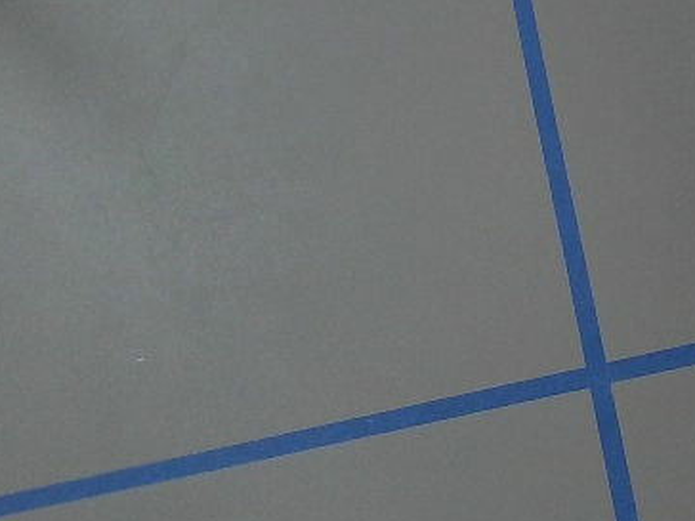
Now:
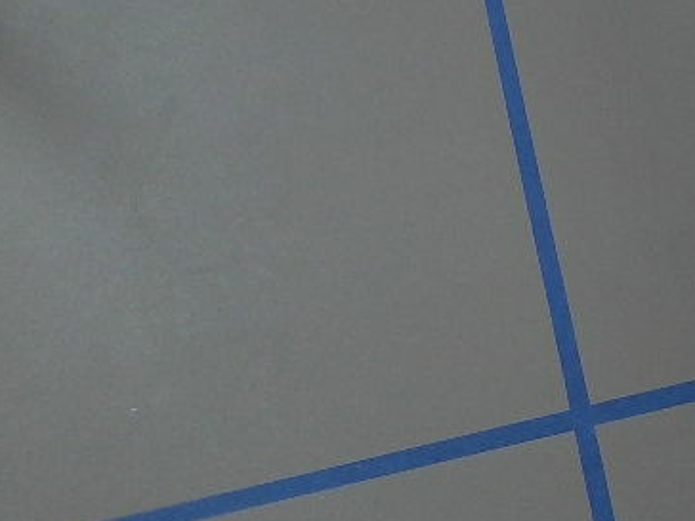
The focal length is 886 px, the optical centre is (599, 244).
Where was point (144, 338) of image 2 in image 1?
[151, 288]
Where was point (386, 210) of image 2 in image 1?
[400, 162]
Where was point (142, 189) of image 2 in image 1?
[149, 137]
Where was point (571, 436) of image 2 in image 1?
[587, 393]
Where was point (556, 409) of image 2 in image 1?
[572, 366]
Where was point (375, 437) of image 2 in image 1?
[386, 392]
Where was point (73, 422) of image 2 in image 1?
[78, 372]
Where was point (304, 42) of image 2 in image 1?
out of view
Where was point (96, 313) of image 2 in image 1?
[102, 262]
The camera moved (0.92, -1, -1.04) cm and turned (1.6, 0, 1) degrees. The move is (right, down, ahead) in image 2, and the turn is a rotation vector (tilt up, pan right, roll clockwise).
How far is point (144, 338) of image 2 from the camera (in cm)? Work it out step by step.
Match in image 1: (151, 288)
Lens distortion: small
With the camera's turn undone = (151, 288) rotated by (-1.6, 0, -1) degrees = (151, 321)
Shift in y = 321 - 338 = -17 px
Pixels from centre = 321 - 244 = 77 px
Depth = (focal length × move down - pixels from centre × move ahead) / shift = (886 × (-1) - 77 × (-1.04)) / (-17) = (-886 - (-80.08)) / (-17) = -805.92 / (-17) = 47.4 cm
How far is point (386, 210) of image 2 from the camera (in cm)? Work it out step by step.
Match in image 1: (400, 162)
Lens distortion: small
With the camera's turn undone = (400, 162) rotated by (-1.6, 0, -1) degrees = (399, 190)
Shift in y = 190 - 210 = -20 px
Pixels from centre = 190 - 244 = -54 px
Depth = (focal length × move down - pixels from centre × move ahead) / shift = (886 × (-1) - (-54) × (-1.04)) / (-20) = (-886 - 56.16) / (-20) = -942.16 / (-20) = 47.1 cm
